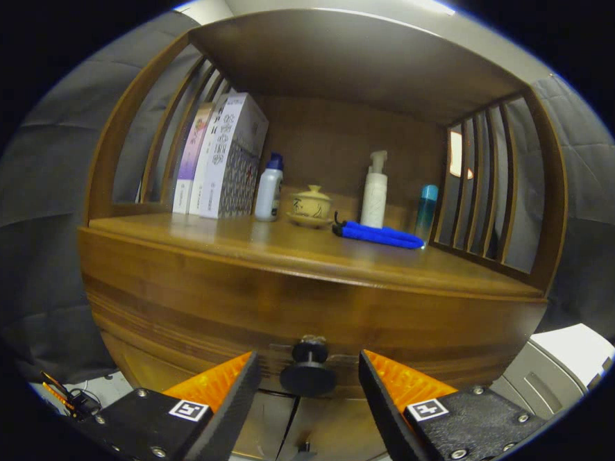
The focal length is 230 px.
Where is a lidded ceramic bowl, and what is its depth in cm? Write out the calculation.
Pixel: (312, 205)
Edges: (291, 202), (330, 208)
Size in pixels = sqrt((330 - 291)^2 + (208 - 202)^2) = 39 px
Physical size ≈ 6.9 cm
Depth = focal length * physical size / size in pixels = 230 * 6.9 / 39 = 40.7 cm
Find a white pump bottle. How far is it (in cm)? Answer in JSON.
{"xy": [374, 191], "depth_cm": 40.2}
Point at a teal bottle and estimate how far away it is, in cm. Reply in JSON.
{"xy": [426, 208], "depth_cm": 39.6}
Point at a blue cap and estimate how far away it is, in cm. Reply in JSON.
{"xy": [276, 161], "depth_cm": 35.9}
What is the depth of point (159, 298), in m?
0.165
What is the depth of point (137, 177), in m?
0.609
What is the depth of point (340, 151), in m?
0.459
